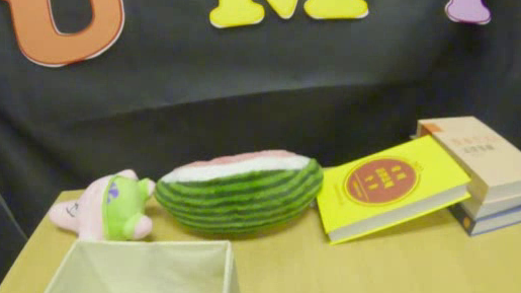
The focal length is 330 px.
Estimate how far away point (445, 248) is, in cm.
45.1
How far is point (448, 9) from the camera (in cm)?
51.9
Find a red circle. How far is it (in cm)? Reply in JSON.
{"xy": [389, 186], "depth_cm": 52.1}
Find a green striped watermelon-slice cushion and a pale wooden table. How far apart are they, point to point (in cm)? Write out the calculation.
Green striped watermelon-slice cushion: at (241, 191), depth ≈ 49.5 cm
Pale wooden table: at (448, 289), depth ≈ 37.5 cm
Gap in the image plane ≈ 36.1 cm
Depth gap = 49.5 - 37.5 = 12.0 cm
Distance = sqrt(gap in the image plane^2 + depth gap^2) = sqrt(36.1^2 + 12.0^2) = 38.0 cm
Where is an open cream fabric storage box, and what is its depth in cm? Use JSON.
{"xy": [205, 264], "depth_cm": 34.1}
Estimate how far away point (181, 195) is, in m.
0.526
